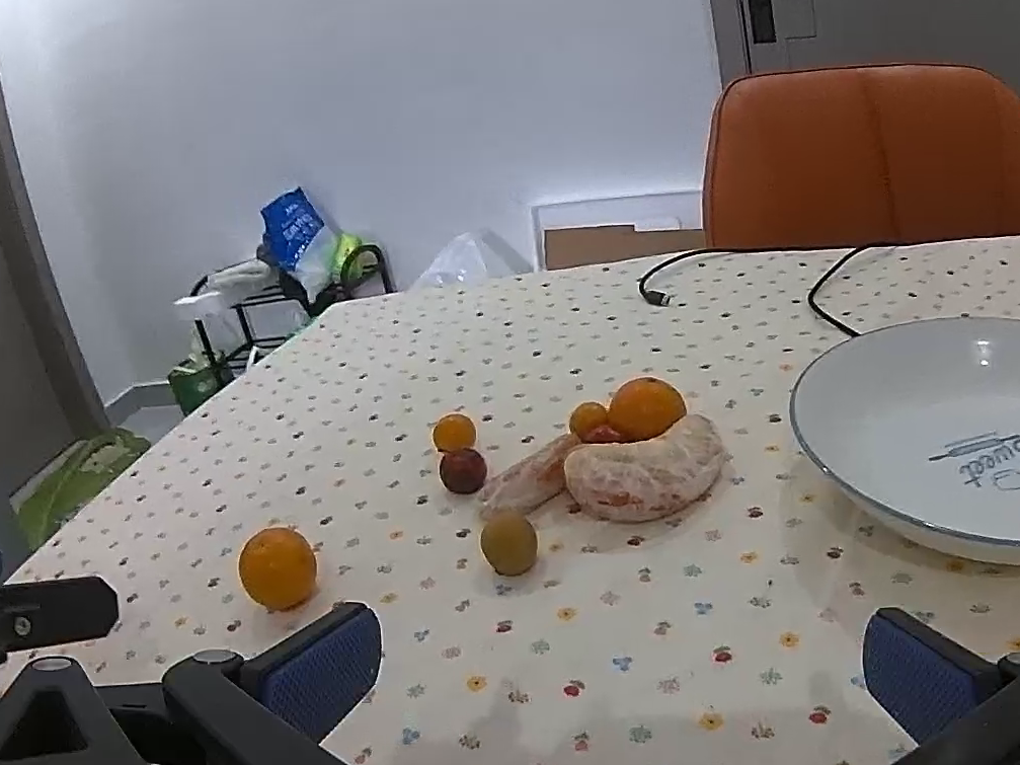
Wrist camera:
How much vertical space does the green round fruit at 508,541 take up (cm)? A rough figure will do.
2 centimetres
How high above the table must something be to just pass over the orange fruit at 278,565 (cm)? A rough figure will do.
3 centimetres
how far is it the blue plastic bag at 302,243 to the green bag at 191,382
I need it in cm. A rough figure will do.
63 centimetres
